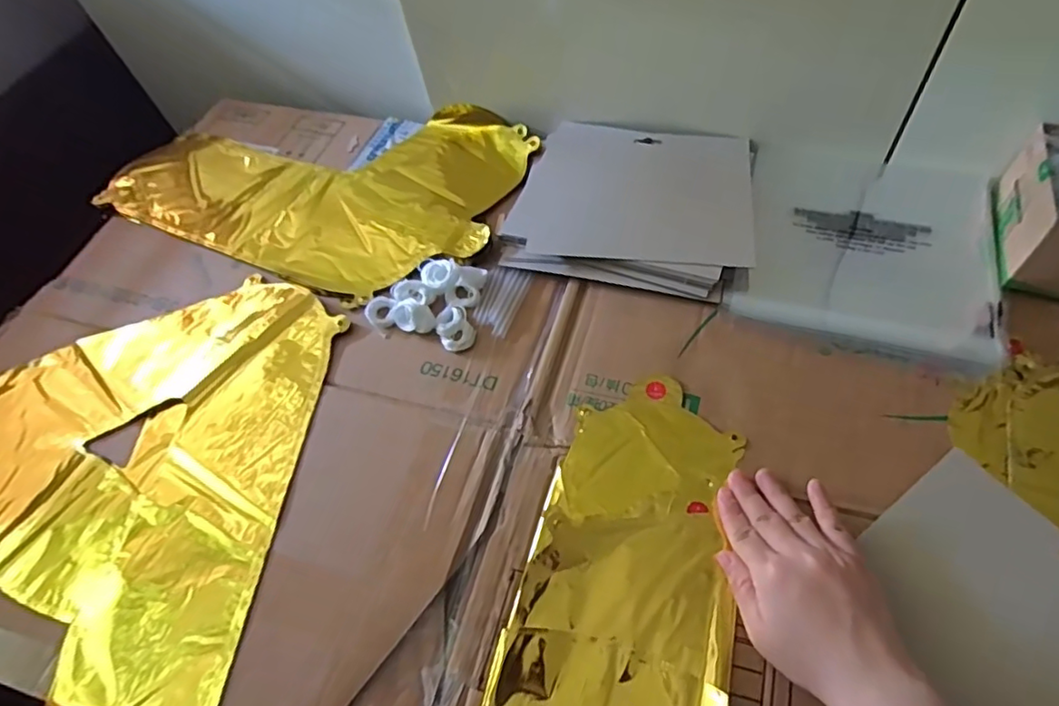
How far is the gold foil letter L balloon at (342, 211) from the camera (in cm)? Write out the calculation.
Edges: (93, 200), (536, 152)
True size ≈ 44.1 cm
Size in the image = √((536 − 93)² + (200 − 152)²) = 446 px
Focal length ≈ 600 px
Distance = focal length × true size / size in the image = 600 × 44.1 / 446 = 59.3 cm
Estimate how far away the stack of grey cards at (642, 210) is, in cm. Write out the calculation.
Edges: (498, 231), (755, 254)
True size ≈ 23.3 cm
Size in the image = √((755 − 498)² + (254 − 231)²) = 258 px
Distance = focal length × true size / size in the image = 600 × 23.3 / 258 = 54.2 cm
